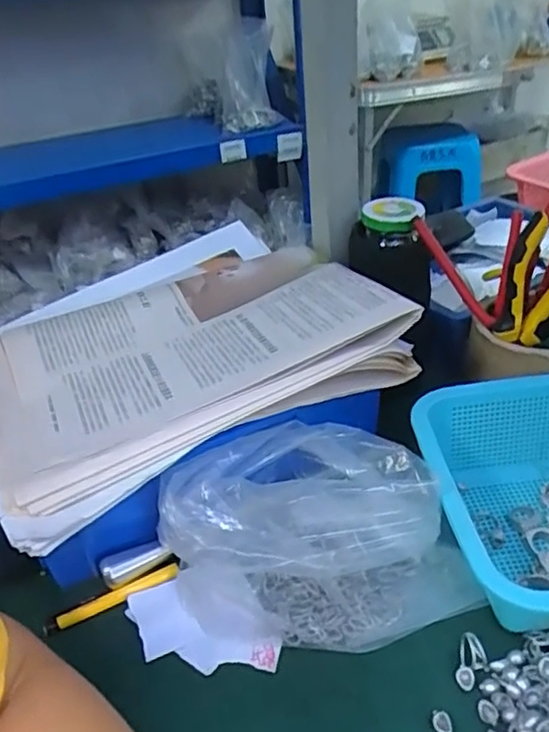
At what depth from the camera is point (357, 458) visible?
0.428 meters

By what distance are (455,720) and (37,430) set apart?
0.312 meters

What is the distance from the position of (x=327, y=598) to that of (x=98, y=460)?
170 mm

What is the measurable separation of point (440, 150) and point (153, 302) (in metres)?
1.596

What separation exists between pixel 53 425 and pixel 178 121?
8.401 feet

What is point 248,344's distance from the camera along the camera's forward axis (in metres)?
0.444

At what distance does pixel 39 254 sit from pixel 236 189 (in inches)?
30.09

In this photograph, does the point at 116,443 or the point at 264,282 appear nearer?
the point at 116,443

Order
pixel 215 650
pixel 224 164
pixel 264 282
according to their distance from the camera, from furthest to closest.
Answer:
pixel 224 164 → pixel 264 282 → pixel 215 650

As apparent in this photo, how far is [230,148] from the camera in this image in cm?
209.5

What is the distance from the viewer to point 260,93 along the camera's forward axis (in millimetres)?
1929

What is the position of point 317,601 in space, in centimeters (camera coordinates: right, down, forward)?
(2.8, 15.4, 39.2)

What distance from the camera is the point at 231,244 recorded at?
59.1 centimetres

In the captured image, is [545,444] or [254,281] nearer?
[545,444]

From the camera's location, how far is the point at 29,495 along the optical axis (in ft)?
1.163

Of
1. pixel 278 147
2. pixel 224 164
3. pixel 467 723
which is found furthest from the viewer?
pixel 224 164

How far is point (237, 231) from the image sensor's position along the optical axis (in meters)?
0.595

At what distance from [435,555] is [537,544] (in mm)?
74

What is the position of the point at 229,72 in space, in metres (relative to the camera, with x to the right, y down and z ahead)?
(-0.119, -0.790, 1.778)

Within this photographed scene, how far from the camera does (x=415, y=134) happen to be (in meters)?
2.205

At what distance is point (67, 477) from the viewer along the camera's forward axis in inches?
14.16

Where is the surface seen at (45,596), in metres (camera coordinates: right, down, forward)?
(-0.162, 0.164, 0.437)
